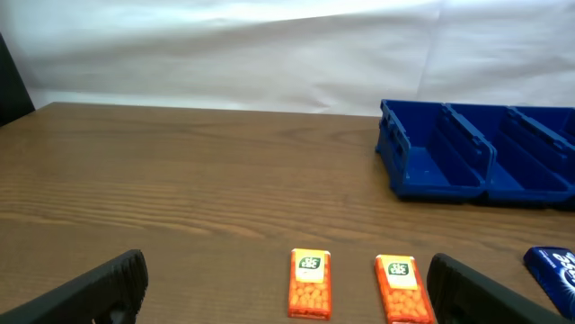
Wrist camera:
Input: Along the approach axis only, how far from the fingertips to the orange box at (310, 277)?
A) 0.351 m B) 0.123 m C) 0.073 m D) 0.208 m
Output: B)
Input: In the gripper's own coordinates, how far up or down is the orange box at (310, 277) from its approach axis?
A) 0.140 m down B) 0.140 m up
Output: A)
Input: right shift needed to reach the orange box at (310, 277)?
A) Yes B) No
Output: A)
